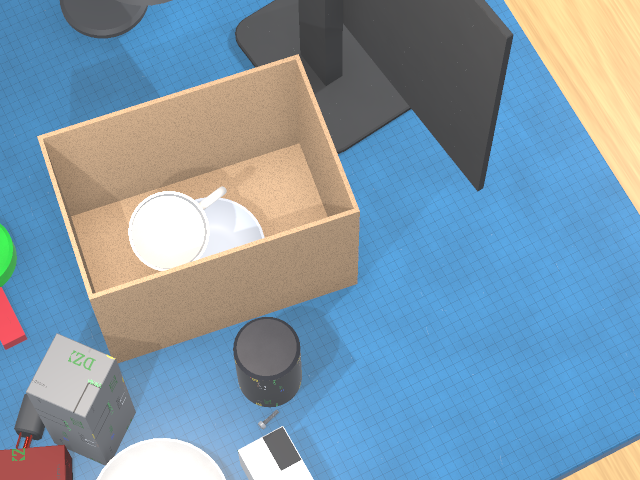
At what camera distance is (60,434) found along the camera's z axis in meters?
1.917

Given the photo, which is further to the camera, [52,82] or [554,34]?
[554,34]

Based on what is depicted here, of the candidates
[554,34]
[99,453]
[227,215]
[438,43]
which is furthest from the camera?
[554,34]

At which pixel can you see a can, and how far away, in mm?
[268,361], 1899 mm

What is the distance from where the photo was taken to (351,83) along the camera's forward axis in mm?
2138

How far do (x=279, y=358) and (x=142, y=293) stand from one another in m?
0.171

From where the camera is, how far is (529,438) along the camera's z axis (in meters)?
1.977

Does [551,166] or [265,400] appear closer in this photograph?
[265,400]

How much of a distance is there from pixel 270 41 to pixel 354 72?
0.371 ft

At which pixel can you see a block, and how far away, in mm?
(9, 324), 2016 mm

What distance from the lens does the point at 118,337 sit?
1.939 meters

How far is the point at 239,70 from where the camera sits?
2.157 metres

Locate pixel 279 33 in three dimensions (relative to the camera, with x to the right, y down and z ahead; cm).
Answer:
(-5.1, -25.8, 216.5)

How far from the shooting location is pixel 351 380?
2005mm

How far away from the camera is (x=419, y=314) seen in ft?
6.675

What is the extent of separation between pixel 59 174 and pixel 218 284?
9.21 inches

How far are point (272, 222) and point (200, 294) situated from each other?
0.203 meters

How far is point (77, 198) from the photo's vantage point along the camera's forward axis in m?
2.043

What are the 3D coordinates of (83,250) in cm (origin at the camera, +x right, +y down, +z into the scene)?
(-28.1, 1.3, 206.5)
